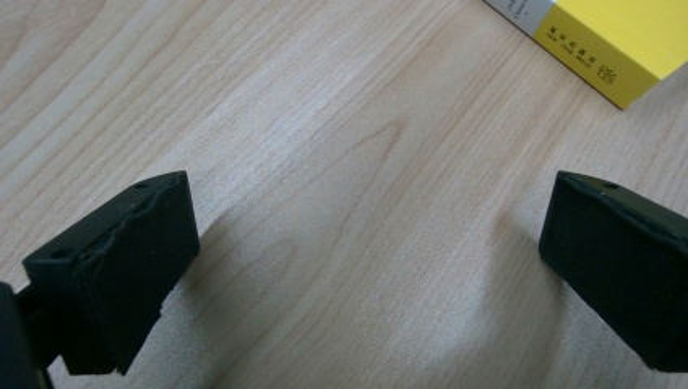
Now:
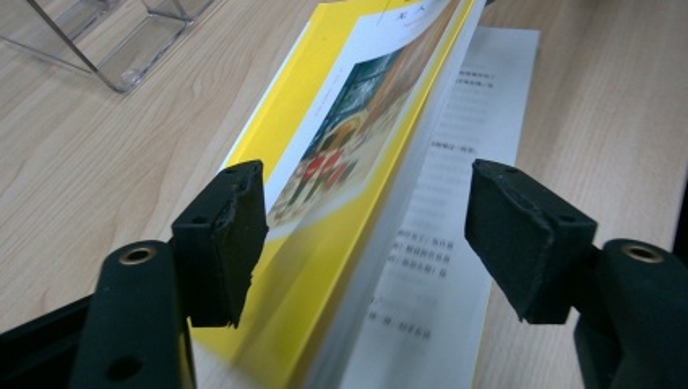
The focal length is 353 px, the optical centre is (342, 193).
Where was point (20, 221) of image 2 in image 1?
out of view
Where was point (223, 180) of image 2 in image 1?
on the gripper
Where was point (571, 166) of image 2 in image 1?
out of view
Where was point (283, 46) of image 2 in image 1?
out of view
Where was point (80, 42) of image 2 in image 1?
out of view
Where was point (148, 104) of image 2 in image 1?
out of view
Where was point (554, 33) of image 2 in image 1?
out of view
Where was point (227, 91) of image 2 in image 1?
out of view
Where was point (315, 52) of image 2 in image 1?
out of view
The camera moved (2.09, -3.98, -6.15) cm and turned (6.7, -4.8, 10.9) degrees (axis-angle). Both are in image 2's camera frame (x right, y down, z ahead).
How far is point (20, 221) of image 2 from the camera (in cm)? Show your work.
Match in image 1: out of view, so can't triangulate
Depth ~ 21.0 cm
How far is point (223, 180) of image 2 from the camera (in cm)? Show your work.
Match in image 1: it moves with the camera, so can't triangulate
Depth ~ 9.4 cm
